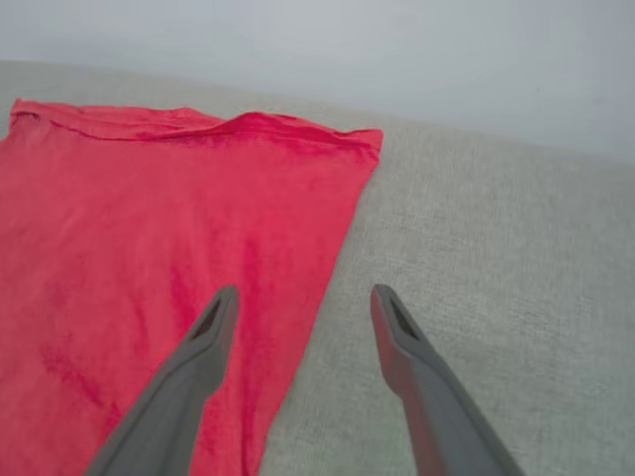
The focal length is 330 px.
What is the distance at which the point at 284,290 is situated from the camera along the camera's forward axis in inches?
8.27

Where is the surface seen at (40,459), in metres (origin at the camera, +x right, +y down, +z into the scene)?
(-0.150, 0.121, 0.160)

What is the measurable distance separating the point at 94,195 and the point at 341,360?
9.03 inches

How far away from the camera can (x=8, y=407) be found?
0.172 meters

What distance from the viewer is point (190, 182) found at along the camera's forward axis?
9.94 inches

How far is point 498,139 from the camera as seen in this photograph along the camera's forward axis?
0.928 feet

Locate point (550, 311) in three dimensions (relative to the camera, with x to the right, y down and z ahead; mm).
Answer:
(143, 45, 209)

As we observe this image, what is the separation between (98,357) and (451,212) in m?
0.253

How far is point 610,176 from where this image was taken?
26.8 centimetres

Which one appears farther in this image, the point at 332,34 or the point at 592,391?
the point at 332,34

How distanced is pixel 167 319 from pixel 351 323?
116 millimetres

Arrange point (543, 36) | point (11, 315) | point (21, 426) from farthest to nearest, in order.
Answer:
1. point (543, 36)
2. point (11, 315)
3. point (21, 426)

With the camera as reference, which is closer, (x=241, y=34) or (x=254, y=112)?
(x=254, y=112)

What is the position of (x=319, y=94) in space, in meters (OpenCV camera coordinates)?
(0.001, -0.201, 0.455)

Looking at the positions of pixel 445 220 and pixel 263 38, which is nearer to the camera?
pixel 445 220

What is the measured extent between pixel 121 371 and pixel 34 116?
28.8cm

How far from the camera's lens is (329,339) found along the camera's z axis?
19.6 cm

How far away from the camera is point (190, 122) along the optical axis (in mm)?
288

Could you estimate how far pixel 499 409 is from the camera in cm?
18.2

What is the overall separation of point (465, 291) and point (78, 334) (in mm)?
247

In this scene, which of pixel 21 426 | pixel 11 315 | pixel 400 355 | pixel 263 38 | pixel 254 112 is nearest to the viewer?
pixel 400 355

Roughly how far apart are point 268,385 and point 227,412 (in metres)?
0.026

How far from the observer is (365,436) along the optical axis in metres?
0.175
